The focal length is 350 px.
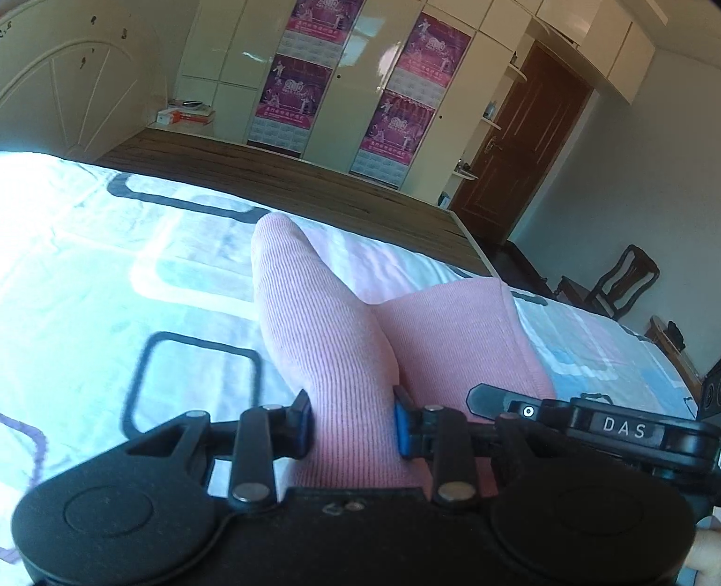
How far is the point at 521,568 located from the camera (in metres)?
0.04

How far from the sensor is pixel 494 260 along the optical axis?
10.138 ft

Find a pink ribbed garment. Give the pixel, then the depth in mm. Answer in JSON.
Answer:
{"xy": [326, 329], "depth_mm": 154}

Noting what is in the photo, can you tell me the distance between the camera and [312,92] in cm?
200.6

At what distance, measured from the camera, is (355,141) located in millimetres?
2266

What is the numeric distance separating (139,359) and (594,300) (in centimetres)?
289.3

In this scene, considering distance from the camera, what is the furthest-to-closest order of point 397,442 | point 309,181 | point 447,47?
point 447,47 > point 309,181 > point 397,442

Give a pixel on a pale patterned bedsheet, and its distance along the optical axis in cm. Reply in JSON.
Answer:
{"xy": [106, 254], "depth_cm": 30.1}

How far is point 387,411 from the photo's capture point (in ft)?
0.42

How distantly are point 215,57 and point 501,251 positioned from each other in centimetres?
306.7

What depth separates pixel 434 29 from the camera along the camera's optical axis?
5.871 ft

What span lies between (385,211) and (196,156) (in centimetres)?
97.1

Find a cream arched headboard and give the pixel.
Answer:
(50, 81)

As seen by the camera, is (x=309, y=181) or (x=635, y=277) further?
(x=635, y=277)

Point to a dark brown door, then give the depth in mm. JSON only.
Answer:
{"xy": [523, 146], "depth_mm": 2873}

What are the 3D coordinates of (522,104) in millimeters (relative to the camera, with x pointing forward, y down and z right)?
(2596, -1730, 1472)

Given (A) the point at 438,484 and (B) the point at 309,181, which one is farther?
(B) the point at 309,181

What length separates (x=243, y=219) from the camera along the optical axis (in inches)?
17.81

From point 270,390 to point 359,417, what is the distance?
170mm

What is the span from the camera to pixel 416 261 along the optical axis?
1.802ft

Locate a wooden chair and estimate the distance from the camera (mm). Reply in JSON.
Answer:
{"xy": [617, 282], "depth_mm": 2195}

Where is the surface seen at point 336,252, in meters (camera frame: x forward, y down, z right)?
(0.477, -0.056, -0.033)

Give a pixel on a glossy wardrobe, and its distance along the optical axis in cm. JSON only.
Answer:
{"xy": [345, 85], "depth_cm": 200.8}
